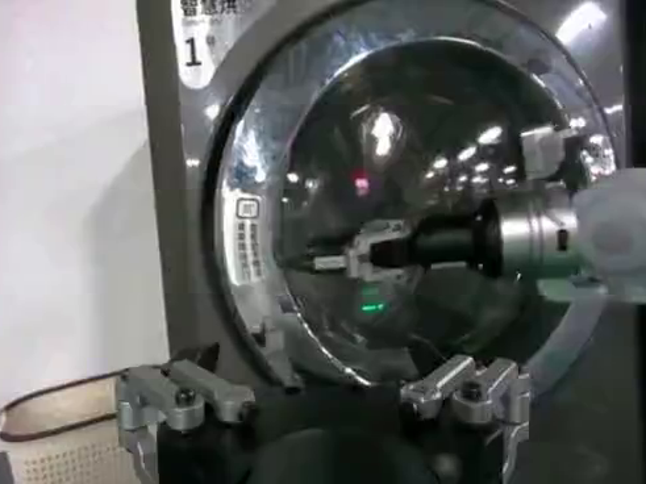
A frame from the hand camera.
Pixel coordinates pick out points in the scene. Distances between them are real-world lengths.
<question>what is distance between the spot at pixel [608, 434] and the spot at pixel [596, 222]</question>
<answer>16.1 in.</answer>
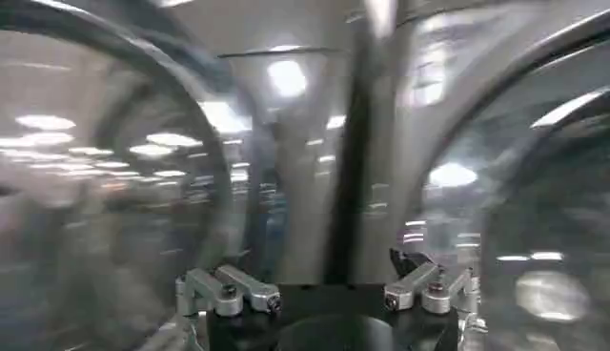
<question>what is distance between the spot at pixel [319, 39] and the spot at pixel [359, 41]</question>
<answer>2.8 in.</answer>
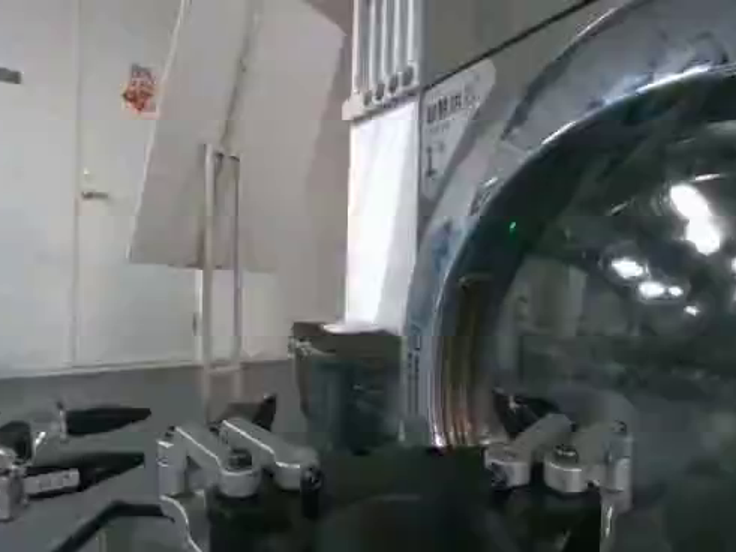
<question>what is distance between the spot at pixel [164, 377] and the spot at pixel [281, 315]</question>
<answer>30.4 in.</answer>
